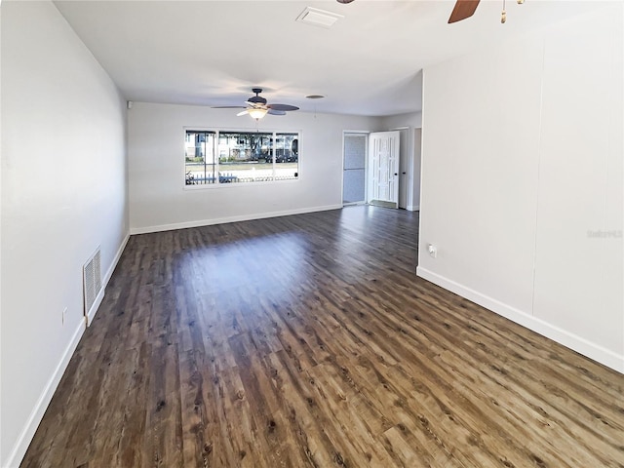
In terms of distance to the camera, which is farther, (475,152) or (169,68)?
(169,68)

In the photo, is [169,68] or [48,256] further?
[169,68]

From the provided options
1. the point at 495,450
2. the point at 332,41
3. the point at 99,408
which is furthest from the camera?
the point at 332,41

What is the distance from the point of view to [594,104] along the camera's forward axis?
237 centimetres

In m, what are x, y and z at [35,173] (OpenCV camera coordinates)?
(-1.58, -0.35, 1.93)

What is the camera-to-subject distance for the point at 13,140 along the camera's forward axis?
1670mm

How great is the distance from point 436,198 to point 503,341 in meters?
1.66

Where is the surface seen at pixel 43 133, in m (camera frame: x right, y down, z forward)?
(-1.64, -0.61, 2.06)

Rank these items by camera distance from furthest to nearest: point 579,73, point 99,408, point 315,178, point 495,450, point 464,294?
1. point 315,178
2. point 464,294
3. point 579,73
4. point 99,408
5. point 495,450

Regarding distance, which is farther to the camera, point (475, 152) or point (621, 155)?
point (475, 152)

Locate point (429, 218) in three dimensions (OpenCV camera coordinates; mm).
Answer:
(1363, -175, 3916)

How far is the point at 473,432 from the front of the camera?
5.95ft

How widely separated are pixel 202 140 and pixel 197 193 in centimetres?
112

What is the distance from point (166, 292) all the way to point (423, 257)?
302cm

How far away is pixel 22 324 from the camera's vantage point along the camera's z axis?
175cm

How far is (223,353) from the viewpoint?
8.50 ft

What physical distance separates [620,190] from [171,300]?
12.8ft

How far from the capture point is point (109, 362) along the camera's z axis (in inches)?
97.1

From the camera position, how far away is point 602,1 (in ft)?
7.26

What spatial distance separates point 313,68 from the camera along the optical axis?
12.9 ft

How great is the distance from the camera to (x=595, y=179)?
240 centimetres

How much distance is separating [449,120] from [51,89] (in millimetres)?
3402

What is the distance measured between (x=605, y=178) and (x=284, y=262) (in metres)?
3.53
